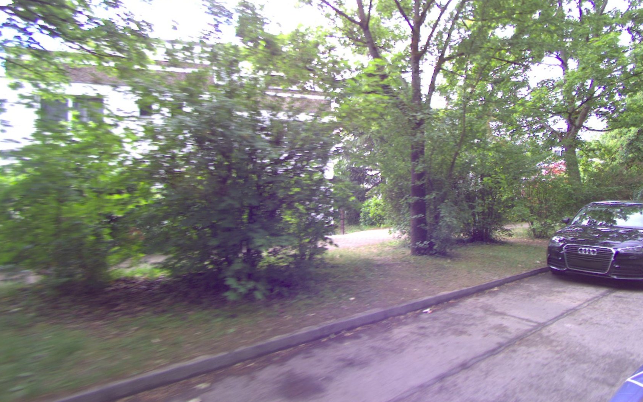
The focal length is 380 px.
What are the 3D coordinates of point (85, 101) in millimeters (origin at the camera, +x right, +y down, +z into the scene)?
(-3332, -1350, 5466)

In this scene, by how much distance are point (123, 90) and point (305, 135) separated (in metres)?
2.22

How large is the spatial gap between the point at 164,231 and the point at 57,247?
141cm

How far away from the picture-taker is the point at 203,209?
188 inches

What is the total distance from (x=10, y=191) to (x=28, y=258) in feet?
4.87

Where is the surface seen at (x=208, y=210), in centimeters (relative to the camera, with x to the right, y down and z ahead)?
(-137, 12, 467)

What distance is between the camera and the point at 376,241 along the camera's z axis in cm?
1147

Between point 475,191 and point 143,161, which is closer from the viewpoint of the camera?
point 143,161

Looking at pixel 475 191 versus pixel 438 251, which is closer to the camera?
pixel 438 251

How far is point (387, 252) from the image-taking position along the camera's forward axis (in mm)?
8639

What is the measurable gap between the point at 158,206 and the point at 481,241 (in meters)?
8.65

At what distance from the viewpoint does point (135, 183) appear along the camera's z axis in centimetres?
490

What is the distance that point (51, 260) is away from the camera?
518 centimetres

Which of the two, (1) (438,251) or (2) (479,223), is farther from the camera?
(2) (479,223)

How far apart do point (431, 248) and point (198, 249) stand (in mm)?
4783

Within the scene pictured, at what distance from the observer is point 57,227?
510 cm

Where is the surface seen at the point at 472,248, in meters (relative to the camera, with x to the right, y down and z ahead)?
(3.70, 1.11, 9.17)

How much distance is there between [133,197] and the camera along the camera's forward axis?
5.54 metres

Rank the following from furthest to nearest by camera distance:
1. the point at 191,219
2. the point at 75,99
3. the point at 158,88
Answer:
1. the point at 75,99
2. the point at 191,219
3. the point at 158,88

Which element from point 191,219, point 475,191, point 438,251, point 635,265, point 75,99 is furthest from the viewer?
point 475,191

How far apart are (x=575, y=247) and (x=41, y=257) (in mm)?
8062

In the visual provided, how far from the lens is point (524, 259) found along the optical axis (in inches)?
311

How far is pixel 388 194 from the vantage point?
10.3m
